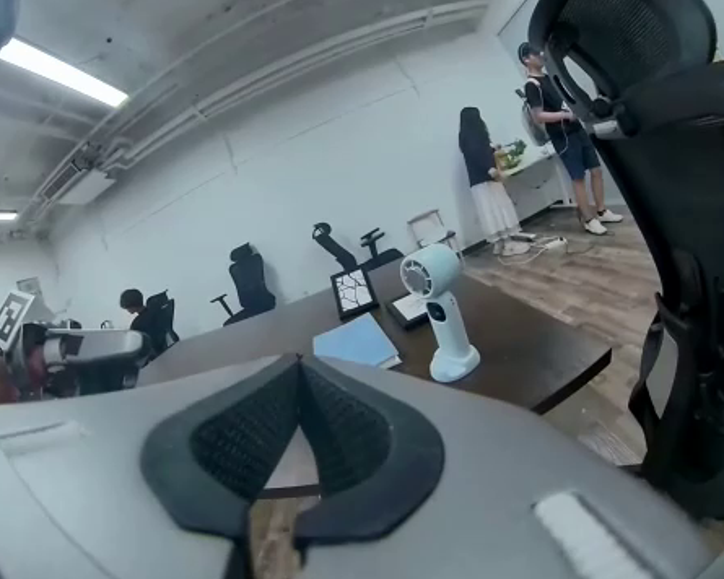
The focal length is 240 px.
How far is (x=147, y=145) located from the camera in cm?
179.8

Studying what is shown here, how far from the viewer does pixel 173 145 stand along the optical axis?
2.269 m

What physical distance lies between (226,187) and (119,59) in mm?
2065

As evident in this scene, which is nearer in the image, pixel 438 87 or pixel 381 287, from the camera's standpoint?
pixel 381 287

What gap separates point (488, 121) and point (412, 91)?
102.8 cm

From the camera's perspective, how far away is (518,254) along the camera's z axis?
7.822ft

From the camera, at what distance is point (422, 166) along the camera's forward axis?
2.659m

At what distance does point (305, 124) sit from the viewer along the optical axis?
2413 millimetres

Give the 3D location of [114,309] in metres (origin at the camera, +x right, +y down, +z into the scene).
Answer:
(-3.903, 0.565, 2.804)

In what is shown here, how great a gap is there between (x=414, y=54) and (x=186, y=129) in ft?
9.877

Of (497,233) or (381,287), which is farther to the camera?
(497,233)

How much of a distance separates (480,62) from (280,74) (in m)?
2.618

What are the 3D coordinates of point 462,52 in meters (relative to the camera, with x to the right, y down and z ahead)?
(1.529, -2.923, 2.295)

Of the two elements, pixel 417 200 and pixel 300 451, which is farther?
pixel 417 200

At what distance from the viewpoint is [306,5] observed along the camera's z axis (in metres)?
1.560

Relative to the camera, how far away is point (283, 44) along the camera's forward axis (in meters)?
1.963

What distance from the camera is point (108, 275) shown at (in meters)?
2.650
